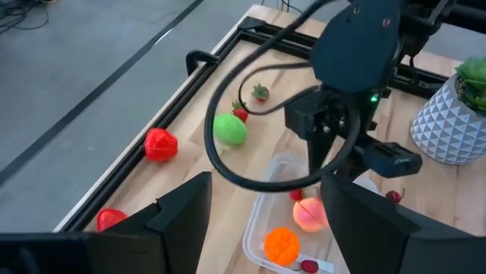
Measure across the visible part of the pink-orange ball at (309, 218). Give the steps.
Real size ≈ 5.0 cm
Edges: (304, 199), (314, 231)
Size in the image = √((314 - 304)² + (231 - 199)²) = 34 px
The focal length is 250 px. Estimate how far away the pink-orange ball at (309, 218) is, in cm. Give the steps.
Distance = focal length × real size / size in the image = 250 × 5.0 / 34 = 36.8 cm
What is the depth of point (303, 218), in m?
0.371
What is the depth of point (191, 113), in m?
0.527
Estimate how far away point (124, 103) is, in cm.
162.3
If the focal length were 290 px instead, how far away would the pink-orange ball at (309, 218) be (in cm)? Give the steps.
Distance = focal length × real size / size in the image = 290 × 5.0 / 34 = 42.6 cm
